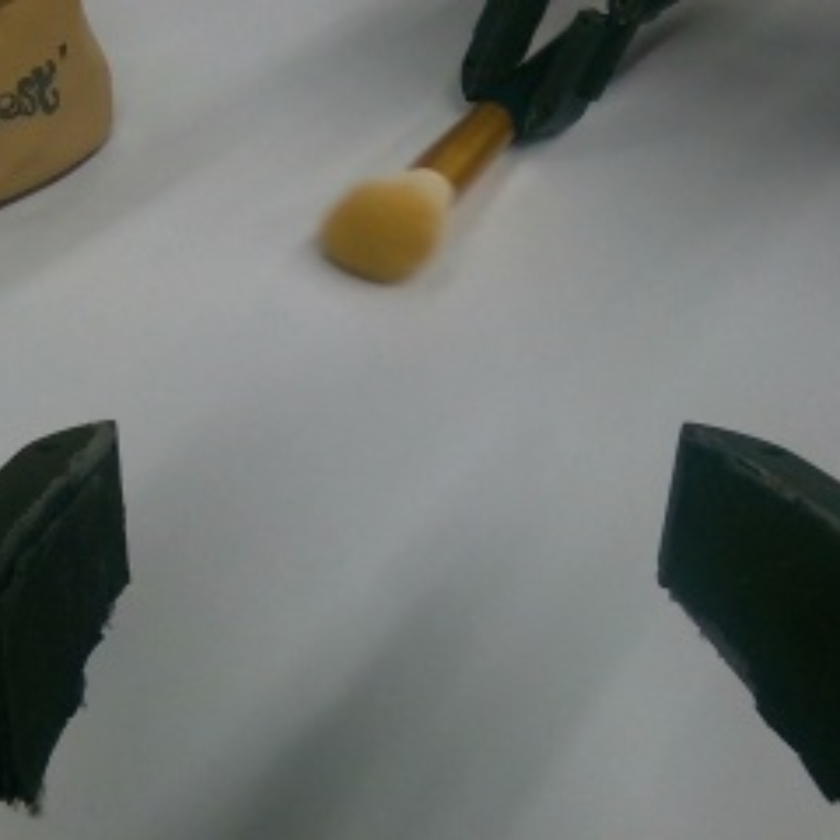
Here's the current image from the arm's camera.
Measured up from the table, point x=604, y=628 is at 0.0 centimetres.
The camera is 16.6 centimetres above the table.
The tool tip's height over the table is 6.7 centimetres.
